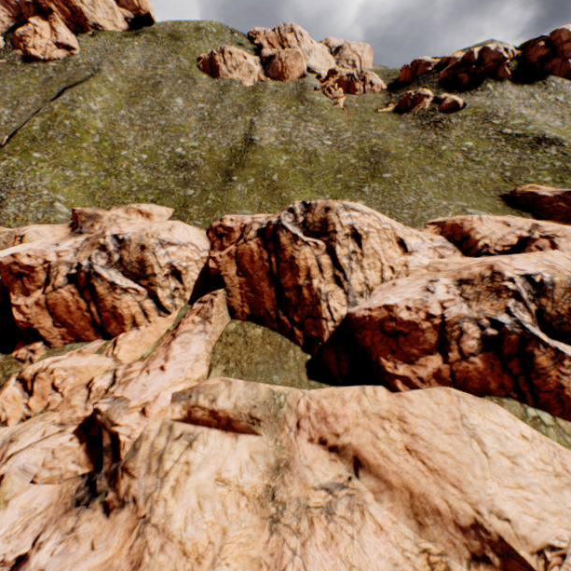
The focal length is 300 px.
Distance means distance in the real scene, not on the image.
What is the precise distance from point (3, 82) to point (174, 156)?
51.0m

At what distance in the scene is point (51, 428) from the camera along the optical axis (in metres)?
19.1

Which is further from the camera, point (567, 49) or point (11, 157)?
point (567, 49)

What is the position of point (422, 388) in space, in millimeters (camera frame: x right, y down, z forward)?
(8081, 6098, 17646)

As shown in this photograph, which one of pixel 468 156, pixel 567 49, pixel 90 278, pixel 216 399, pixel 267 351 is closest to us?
pixel 216 399

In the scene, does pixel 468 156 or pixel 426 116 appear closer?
pixel 468 156

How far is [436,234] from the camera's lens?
29050mm

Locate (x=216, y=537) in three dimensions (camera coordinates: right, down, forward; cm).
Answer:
(-286, 1043, 1230)

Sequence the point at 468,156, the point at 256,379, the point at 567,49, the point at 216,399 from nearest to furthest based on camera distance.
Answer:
the point at 216,399 < the point at 256,379 < the point at 468,156 < the point at 567,49

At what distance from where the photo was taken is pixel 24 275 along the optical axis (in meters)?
25.2

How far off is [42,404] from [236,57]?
76666 millimetres

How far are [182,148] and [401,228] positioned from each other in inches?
1574

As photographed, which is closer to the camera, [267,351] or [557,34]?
[267,351]

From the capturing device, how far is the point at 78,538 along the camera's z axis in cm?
1357

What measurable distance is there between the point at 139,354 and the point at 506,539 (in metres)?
23.8

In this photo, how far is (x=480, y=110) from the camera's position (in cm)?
4753

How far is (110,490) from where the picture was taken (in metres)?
15.0

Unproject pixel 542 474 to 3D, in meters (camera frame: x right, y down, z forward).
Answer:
(11.52, 8.47, 13.42)

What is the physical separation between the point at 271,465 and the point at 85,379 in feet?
50.2

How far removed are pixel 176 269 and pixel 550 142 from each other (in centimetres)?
4907

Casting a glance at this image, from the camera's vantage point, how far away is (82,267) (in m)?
24.3

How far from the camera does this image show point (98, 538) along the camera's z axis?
13.3 m

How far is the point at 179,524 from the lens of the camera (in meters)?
12.9
